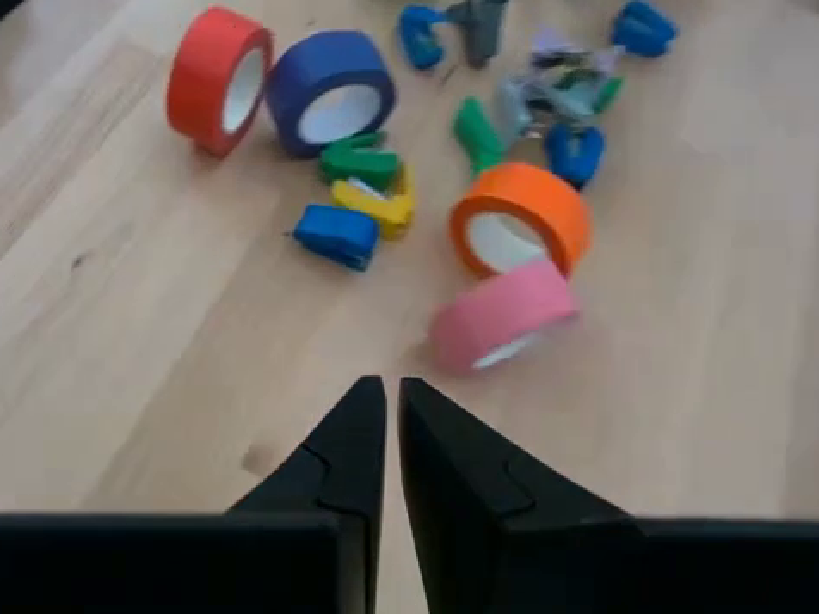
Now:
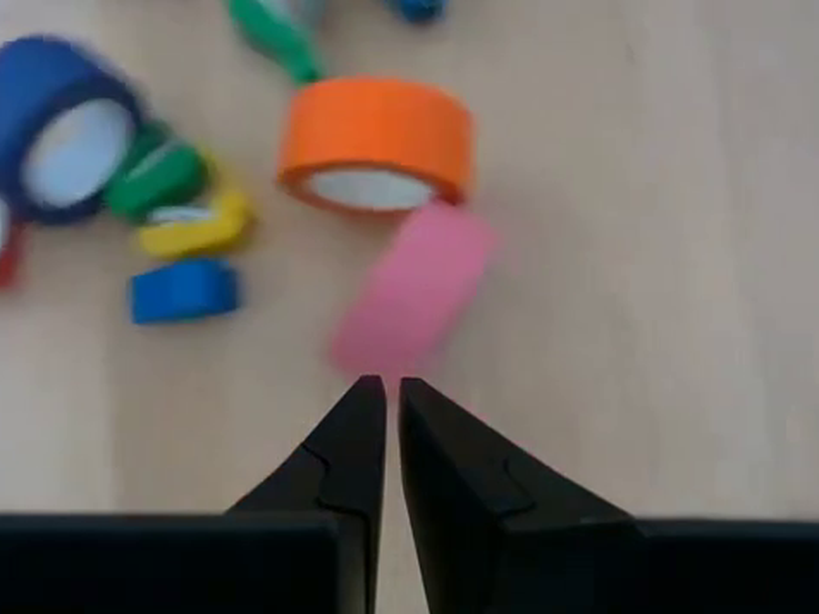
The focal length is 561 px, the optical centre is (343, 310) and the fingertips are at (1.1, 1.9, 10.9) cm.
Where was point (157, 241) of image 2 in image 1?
[344, 193]
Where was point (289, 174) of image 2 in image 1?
[461, 206]
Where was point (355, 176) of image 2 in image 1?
[497, 227]
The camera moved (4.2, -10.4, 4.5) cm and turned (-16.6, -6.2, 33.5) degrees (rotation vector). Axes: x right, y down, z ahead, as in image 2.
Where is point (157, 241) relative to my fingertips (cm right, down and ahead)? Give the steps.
Match in image 1: (344, 193)
Lens distortion: small
Without the rotation = (344, 193) rotated by (16.6, 6.2, -33.5) degrees = (283, 21)
Disparity in y = 21 - 241 = -220 px
Pixels from centre = 21 - 310 = -289 px
Depth = (focal length * move down - pixels from centre * move ahead) / disparity = (561 * (-10.4) - (-289) * 4.5) / (-220) = (-5834.4 - (-1300.5)) / (-220) = -4533.9 / (-220) = 20.6 cm
Right of the camera = (x - centre x) * depth / focal length = (157 - 343) * 20.6 / 561 = -6.8 cm
Down from the camera = (y - centre y) * depth / focal length = (241 - 310) * 20.6 / 561 = -2.5 cm
Offset = (right, down, depth) - fingertips = (-6.8, -2.5, 20.6) - (1.1, 1.9, 10.9) = (-7.9, -4.4, 9.7) cm
Between the fingers? no
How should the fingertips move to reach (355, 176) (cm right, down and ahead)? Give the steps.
Match in image 1: (497, 227)
Lens distortion: small
Without the rotation = (497, 227) rotated by (16.6, 6.2, -33.5) degrees = (449, -53)
Disparity in y = -53 - 176 = -229 px
Pixels from centre = -53 - 310 = -363 px
Depth = (focal length * move down - pixels from centre * move ahead) / disparity = (561 * (-10.4) - (-363) * 4.5) / (-229) = (-5834.4 - (-1633.5)) / (-229) = -4200.9 / (-229) = 18.3 cm
Right of the camera = (x - centre x) * depth / focal length = (355 - 343) * 18.3 / 561 = 0.4 cm
Down from the camera = (y - centre y) * depth / focal length = (176 - 310) * 18.3 / 561 = -4.4 cm
Offset = (right, down, depth) - fingertips = (0.4, -4.4, 18.3) - (1.1, 1.9, 10.9) = (-0.7, -6.3, 7.4) cm
Between the fingers? no
